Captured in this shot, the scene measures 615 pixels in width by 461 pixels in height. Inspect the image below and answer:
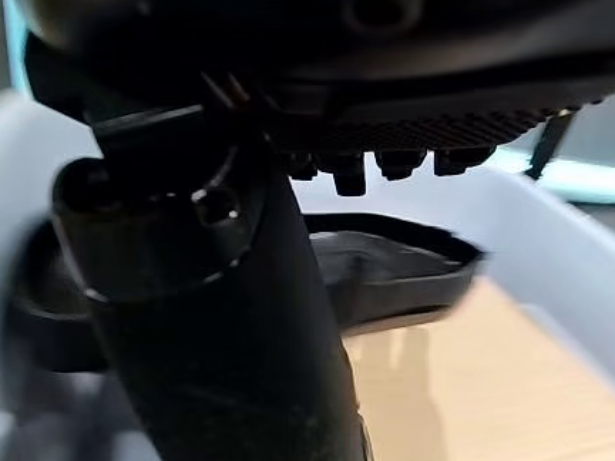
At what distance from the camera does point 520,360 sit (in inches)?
9.12

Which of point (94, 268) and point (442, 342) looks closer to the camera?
point (94, 268)

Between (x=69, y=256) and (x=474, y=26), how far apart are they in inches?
2.25

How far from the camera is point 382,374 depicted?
0.694 feet

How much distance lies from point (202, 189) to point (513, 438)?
0.647ft

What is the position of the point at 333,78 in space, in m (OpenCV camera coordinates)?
(0.003, -0.018, 0.053)

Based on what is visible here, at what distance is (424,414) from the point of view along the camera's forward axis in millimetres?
193

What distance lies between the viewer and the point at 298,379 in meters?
0.07

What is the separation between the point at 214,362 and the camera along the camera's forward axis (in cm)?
6.2

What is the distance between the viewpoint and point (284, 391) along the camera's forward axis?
0.07m

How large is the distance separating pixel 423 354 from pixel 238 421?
18.1 centimetres

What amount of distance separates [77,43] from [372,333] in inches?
8.25

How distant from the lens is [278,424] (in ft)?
0.22

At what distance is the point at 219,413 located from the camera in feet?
0.21

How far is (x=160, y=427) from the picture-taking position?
0.217 feet

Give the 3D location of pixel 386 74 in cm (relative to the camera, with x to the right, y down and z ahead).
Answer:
(1.0, -1.9, 5.2)

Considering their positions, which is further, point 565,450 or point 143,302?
point 565,450

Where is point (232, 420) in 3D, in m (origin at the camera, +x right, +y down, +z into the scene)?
(-0.011, 0.029, 0.066)

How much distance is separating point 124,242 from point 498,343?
0.24m

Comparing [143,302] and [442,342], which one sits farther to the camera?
[442,342]

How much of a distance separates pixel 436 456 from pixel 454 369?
56 millimetres
